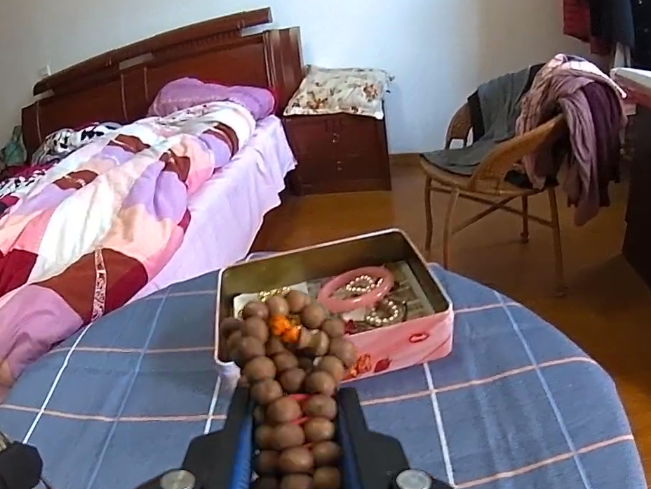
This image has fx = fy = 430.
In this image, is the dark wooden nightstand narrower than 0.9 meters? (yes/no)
yes
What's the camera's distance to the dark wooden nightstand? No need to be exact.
2.2 meters
